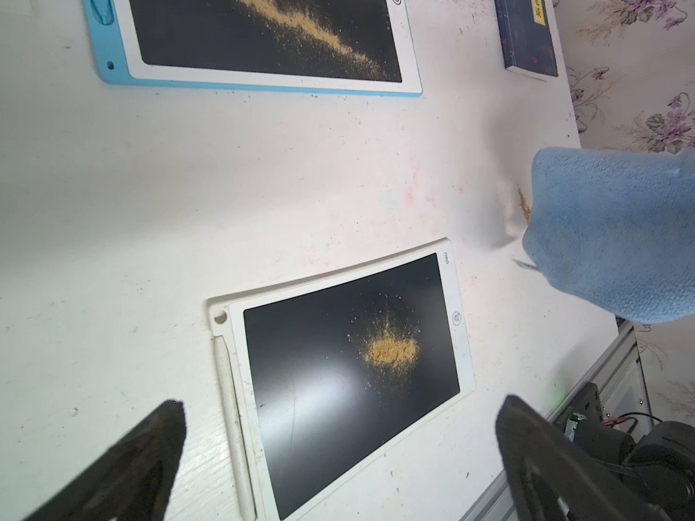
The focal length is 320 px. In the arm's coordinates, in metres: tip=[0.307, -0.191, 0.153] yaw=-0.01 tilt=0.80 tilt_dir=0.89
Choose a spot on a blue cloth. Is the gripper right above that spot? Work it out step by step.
Blue cloth: at (662, 235)
Spot straight below the gripper: (228, 337)
Gap right in the picture ~ 0.309 m
Gap up in the picture ~ 0.067 m
Picture right, in the arm's axes = (cos(yaw), sin(yaw)) = (cos(-0.01), sin(-0.01)) = (1.000, -0.010)
Picture up, in the arm's axes = (-sin(yaw), cos(yaw)) = (0.010, 1.000)
Move = gap right * picture right + gap up * picture up = 0.309 * (1.000, -0.010) + 0.067 * (0.010, 1.000) = (0.310, 0.064) m
Goal = tip + move = (0.307, -0.191) + (0.310, 0.064) = (0.617, -0.127) m
Length of the move = sqrt(0.310**2 + 0.064**2) = 0.317 m
Lined up (within 0.02 m)? 0.317 >= 0.02, so no
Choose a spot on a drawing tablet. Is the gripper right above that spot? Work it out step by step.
Drawing tablet: at (349, 358)
Spot straight below the gripper: (228, 337)
Gap right in the picture ~ 0.099 m
Gap up in the picture ~ -0.026 m
Picture right, in the arm's axes = (cos(yaw), sin(yaw)) = (cos(-0.01), sin(-0.01)) = (1.000, -0.010)
Picture up, in the arm's axes = (-sin(yaw), cos(yaw)) = (0.010, 1.000)
Move = gap right * picture right + gap up * picture up = 0.099 * (1.000, -0.010) + (-0.026) * (0.010, 1.000) = (0.099, -0.027) m
Goal = tip + move = (0.307, -0.191) + (0.099, -0.027) = (0.406, -0.218) m
Length of the move = sqrt(0.099**2 + (-0.027)**2) = 0.103 m
Lined up (within 0.02 m)? 0.103 >= 0.02, so no
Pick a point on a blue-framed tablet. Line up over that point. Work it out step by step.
Blue-framed tablet: at (210, 20)
Spot straight below the gripper: (228, 337)
Gap right in the picture ~ -0.021 m
Gap up in the picture ~ 0.209 m
Picture right, in the arm's axes = (cos(yaw), sin(yaw)) = (cos(-0.01), sin(-0.01)) = (1.000, -0.010)
Picture up, in the arm's axes = (-sin(yaw), cos(yaw)) = (0.010, 1.000)
Move = gap right * picture right + gap up * picture up = -0.021 * (1.000, -0.010) + 0.209 * (0.010, 1.000) = (-0.019, 0.209) m
Goal = tip + move = (0.307, -0.191) + (-0.019, 0.209) = (0.288, 0.018) m
Length of the move = sqrt((-0.019)**2 + 0.209**2) = 0.210 m
Already lined up (within 0.02 m)? 0.210 >= 0.02, so no
